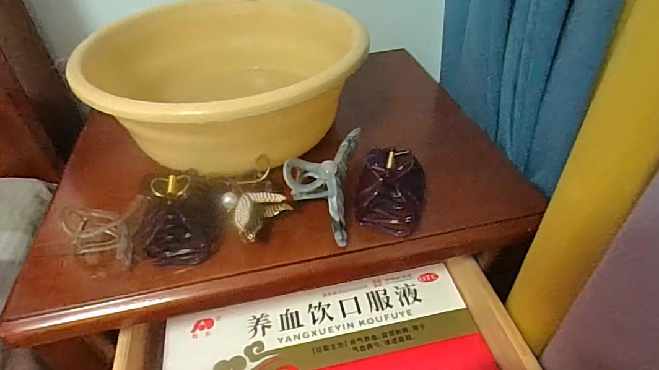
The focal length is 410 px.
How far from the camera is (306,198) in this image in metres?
0.395

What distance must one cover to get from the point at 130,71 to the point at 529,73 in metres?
0.458

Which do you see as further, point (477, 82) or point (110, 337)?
point (477, 82)

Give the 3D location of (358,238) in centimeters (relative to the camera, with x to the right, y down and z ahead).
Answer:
(2.7, 4.9, 37.3)

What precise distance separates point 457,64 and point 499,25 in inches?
4.42

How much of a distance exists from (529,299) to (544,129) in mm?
163

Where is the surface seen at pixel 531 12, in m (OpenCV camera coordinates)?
(0.184, -0.157, 0.371)

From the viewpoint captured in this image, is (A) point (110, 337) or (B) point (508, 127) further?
(B) point (508, 127)

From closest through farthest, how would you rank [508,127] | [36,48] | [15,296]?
[15,296] < [508,127] < [36,48]

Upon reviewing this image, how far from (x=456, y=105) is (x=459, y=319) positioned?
0.277m

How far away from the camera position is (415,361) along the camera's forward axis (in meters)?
0.408

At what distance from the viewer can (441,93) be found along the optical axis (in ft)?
1.930

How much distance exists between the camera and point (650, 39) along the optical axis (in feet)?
0.706

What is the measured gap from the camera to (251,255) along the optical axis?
38.2cm

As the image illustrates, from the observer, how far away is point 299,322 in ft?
1.474

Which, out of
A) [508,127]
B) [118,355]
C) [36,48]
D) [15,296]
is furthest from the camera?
[36,48]

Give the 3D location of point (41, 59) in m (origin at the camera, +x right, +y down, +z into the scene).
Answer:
(-0.379, -0.166, 0.537)

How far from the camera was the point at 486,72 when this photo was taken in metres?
0.461

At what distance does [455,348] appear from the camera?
0.412 m

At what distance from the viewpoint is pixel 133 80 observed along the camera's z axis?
0.516 m

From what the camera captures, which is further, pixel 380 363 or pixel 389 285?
pixel 389 285

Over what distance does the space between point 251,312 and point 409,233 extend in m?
0.213

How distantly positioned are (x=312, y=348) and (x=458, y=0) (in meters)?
0.432
